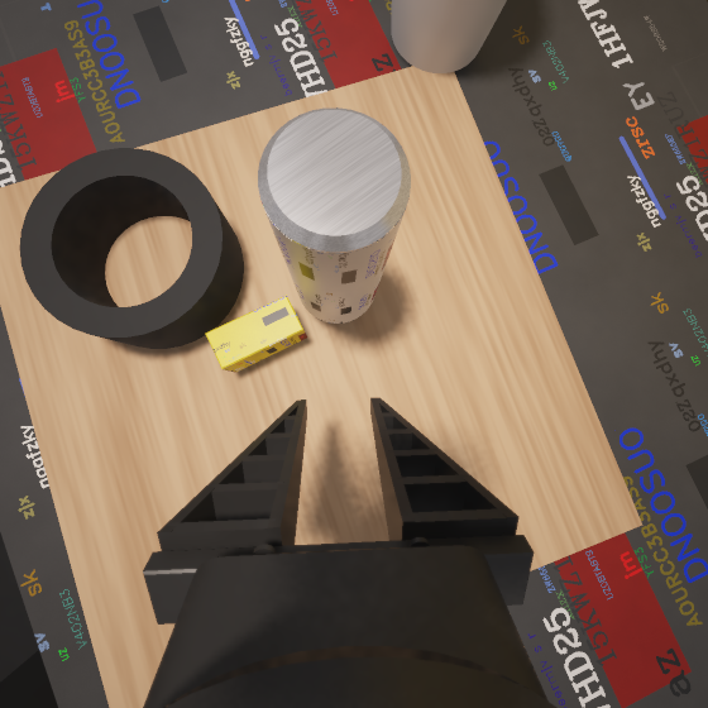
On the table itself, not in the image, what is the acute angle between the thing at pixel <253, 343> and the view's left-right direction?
27°.
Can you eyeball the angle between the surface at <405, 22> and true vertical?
7°.
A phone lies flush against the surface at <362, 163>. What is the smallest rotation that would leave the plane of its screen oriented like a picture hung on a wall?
90°.
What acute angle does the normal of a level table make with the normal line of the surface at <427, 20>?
84°.
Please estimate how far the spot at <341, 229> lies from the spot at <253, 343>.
12 cm.
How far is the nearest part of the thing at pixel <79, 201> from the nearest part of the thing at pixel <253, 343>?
1 cm.
